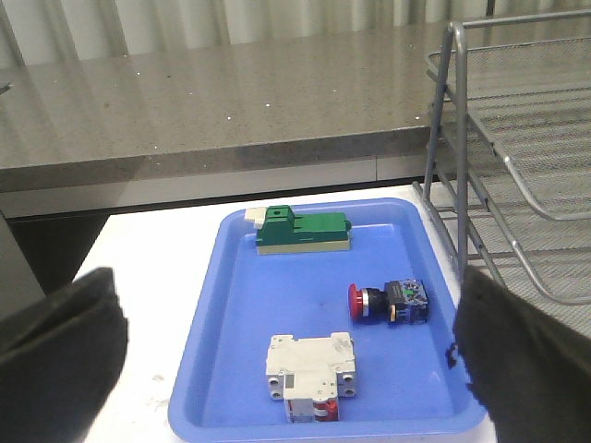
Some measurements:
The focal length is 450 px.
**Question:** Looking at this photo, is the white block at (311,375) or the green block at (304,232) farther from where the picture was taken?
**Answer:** The green block

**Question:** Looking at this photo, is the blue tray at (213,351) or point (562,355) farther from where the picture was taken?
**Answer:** The blue tray at (213,351)

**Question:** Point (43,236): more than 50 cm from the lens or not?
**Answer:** Yep

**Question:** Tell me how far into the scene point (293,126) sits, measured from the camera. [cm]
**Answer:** 68.6 cm

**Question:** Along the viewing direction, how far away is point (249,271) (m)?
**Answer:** 0.555 m

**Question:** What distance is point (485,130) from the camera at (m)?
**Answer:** 0.393 m

